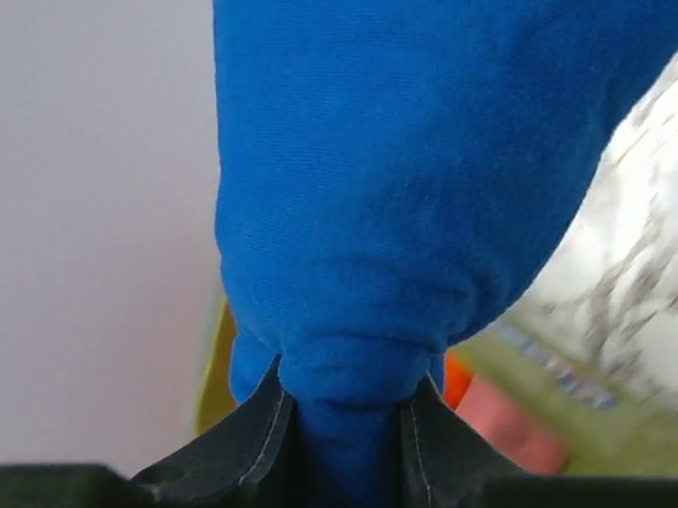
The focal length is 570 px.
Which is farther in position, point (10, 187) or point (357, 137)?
point (10, 187)

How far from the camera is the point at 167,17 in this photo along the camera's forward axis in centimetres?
37.8

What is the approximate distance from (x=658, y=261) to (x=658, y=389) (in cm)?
9.1

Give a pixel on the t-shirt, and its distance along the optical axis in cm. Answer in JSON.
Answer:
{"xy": [422, 161], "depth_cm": 9.0}

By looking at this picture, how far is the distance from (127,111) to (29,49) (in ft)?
0.21

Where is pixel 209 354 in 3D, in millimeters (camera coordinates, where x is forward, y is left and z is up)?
(513, 116, -91)

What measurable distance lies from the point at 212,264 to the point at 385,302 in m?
0.40

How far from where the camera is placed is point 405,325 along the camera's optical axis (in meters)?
0.10

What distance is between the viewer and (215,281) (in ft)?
1.60

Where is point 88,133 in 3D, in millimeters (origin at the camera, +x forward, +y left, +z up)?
(375, 158, 76)

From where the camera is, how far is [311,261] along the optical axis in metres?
0.10

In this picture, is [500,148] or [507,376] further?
[507,376]

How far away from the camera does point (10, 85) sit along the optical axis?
339mm

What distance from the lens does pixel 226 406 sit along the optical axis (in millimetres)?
541

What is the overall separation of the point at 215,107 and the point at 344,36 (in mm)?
349

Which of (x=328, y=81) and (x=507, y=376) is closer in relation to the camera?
(x=328, y=81)

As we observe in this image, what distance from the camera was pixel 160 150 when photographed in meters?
0.41

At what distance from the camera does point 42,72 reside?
1.135 feet
